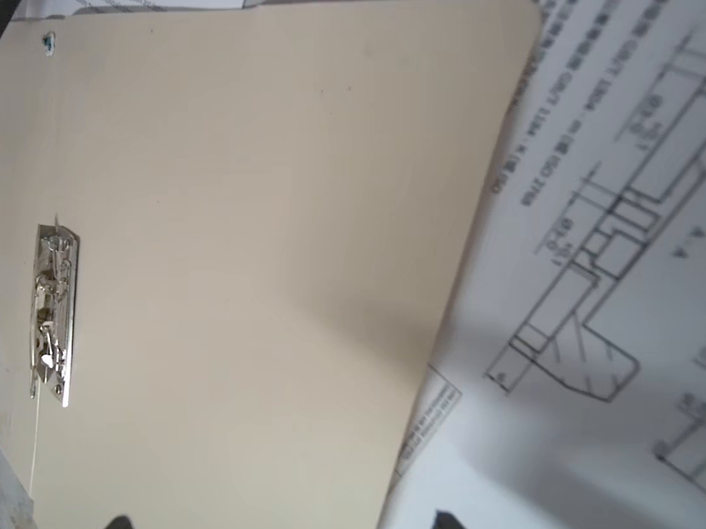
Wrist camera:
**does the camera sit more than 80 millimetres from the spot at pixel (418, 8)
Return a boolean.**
true

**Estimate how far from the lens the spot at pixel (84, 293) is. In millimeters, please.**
about 222 millimetres

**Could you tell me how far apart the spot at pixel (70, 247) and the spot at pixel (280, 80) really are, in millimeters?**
about 170 millimetres

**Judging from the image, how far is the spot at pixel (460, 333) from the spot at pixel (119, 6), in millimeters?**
about 206 millimetres

